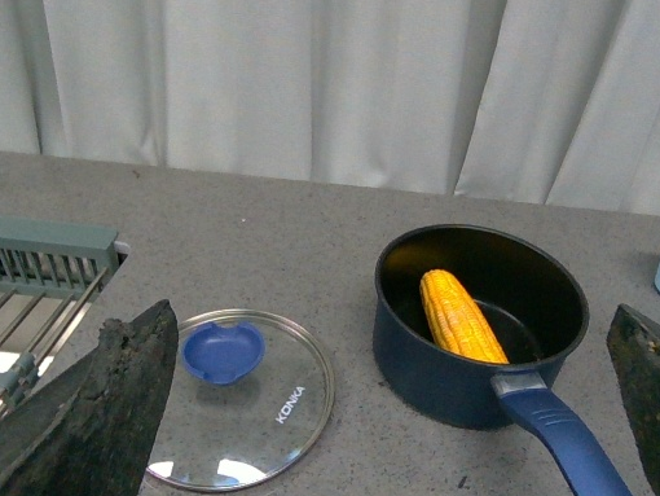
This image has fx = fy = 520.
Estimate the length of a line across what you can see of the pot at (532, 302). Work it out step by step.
Actual span: about 13.4 cm
Edges: (491, 427), (581, 290)
Apparent span = sqrt((581 - 491)^2 + (427 - 290)^2) = 164 px
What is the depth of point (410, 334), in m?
0.37
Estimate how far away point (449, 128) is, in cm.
65.2
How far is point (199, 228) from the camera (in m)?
0.61
